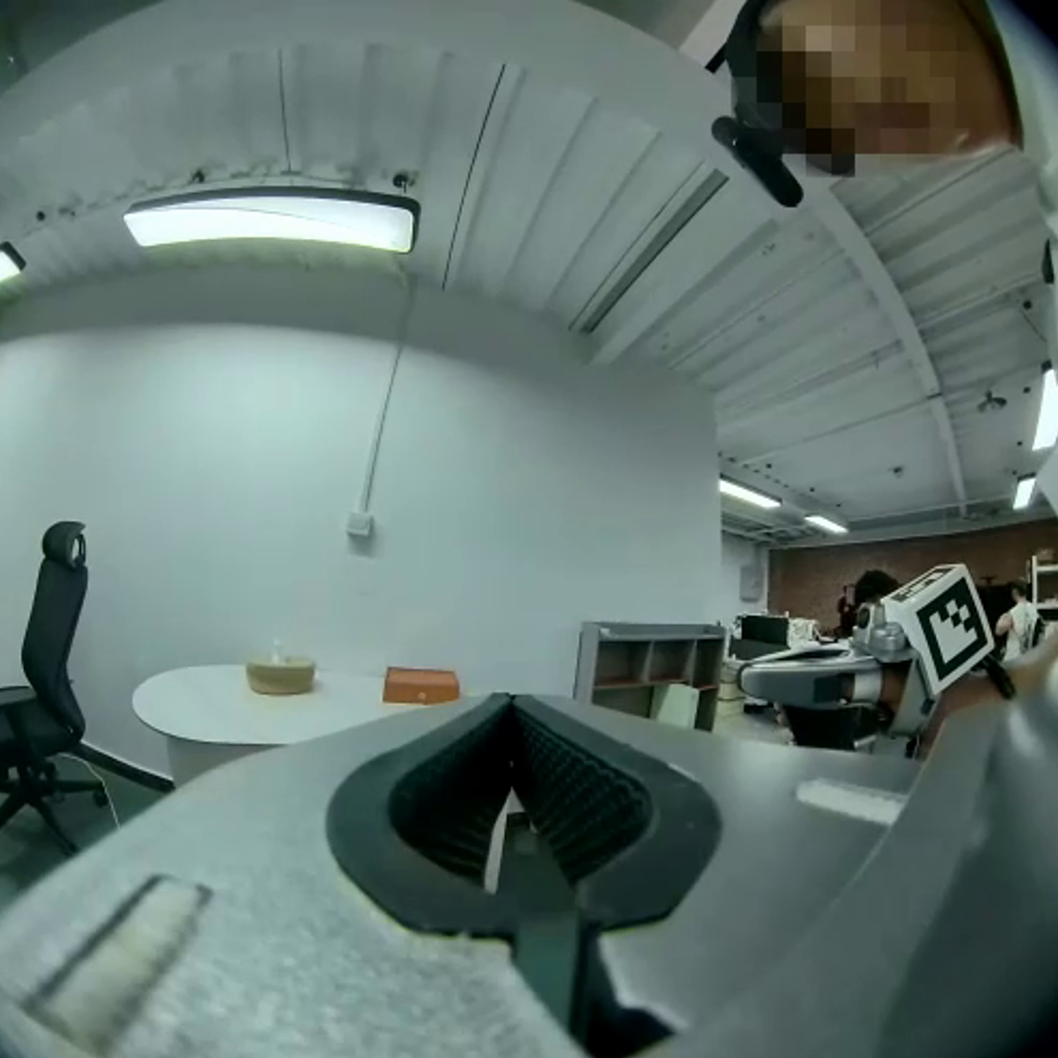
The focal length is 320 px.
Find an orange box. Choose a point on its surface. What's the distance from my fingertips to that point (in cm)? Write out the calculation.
Where the fingertips would meet: pixel (525, 691), depth: about 11.0 cm
Orange box: pixel (422, 687), depth: about 98.5 cm
Ahead = object depth - fingertip depth = 98.5 - 11.0 = 87.5 cm
Right of the fingertips: about -27.2 cm
Down from the fingertips: about 41.7 cm
Distance = sqrt(ahead^2 + right^2 + down^2) = sqrt(87.5^2 + (-27.2)^2 + 41.7^2) = 100.7 cm
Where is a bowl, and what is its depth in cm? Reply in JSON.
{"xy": [281, 676], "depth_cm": 83.2}
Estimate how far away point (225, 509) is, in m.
1.055
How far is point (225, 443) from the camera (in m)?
1.066
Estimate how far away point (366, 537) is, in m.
1.212
